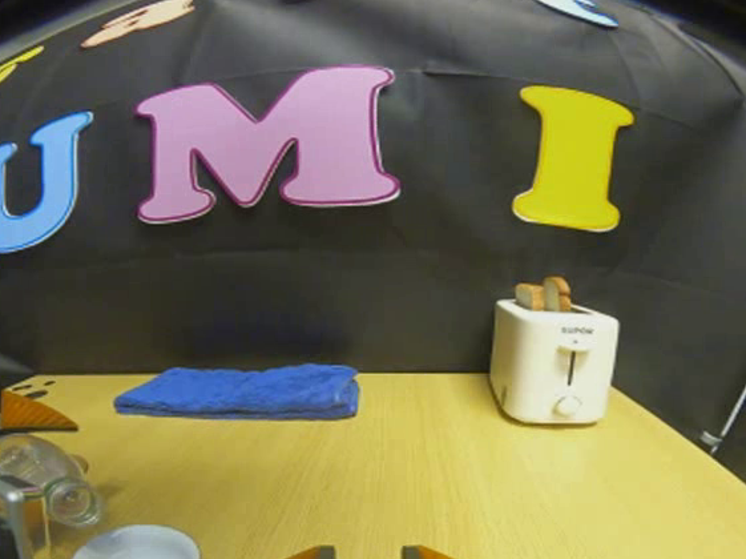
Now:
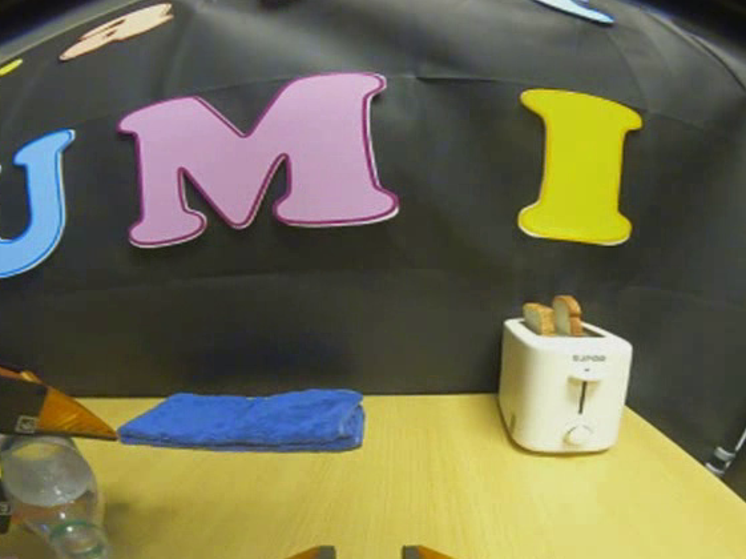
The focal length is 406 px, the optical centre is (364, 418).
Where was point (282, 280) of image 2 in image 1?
[284, 256]
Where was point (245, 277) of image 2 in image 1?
[248, 253]
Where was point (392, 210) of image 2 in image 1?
[393, 193]
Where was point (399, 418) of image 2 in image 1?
[393, 389]
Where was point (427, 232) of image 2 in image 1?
[425, 214]
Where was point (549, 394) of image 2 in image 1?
[539, 365]
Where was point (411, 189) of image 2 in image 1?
[412, 174]
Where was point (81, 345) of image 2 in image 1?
[81, 320]
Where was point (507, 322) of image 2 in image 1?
[499, 302]
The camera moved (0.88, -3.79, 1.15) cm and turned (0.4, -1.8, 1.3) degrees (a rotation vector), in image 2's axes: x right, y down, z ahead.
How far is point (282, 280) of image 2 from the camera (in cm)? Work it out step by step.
Same point in image 1: (284, 256)
Lens distortion: too large to triangulate
Depth ≈ 49.8 cm
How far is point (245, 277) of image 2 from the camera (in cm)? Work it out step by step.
Same point in image 1: (248, 253)
Lens distortion: too large to triangulate
Depth ≈ 49.6 cm
